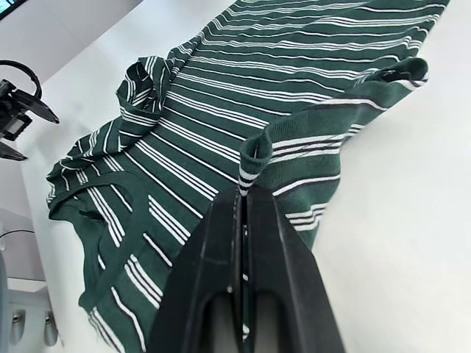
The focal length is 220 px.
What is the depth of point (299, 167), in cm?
11.8
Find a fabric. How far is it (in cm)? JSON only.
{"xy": [257, 102], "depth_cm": 22.2}
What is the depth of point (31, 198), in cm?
30.3
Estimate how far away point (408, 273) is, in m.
0.116
